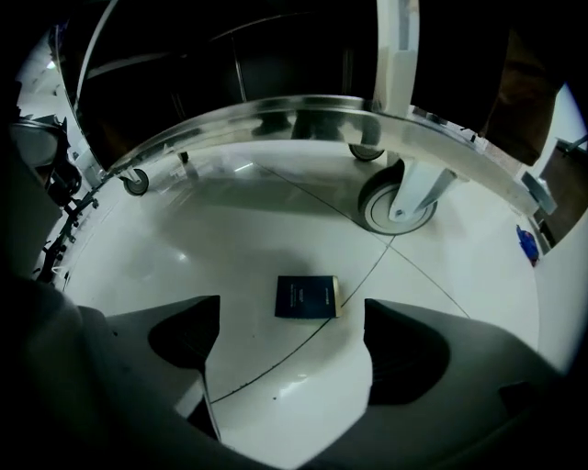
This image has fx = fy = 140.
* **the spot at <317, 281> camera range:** 7.1 inches
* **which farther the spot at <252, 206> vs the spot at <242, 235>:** the spot at <252, 206>
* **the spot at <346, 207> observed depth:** 10.4 inches
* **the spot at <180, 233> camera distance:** 10.1 inches
